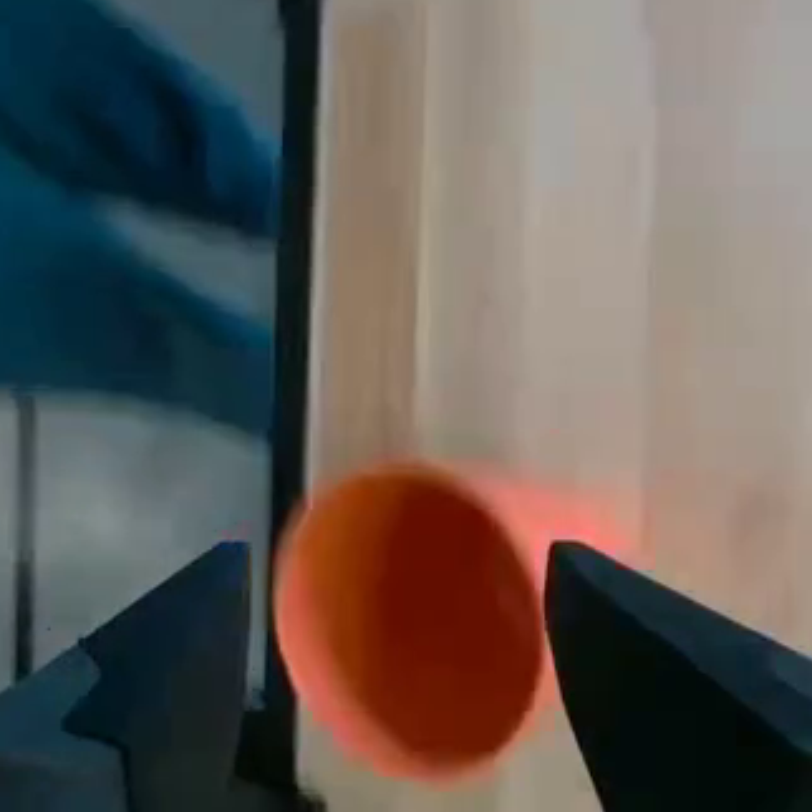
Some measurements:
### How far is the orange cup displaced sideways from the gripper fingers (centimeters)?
Approximately 2.6 cm right.

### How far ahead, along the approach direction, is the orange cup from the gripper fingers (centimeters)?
Around 14.6 cm forward.

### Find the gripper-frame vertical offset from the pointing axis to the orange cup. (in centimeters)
Shift 10.2 cm down to line up.

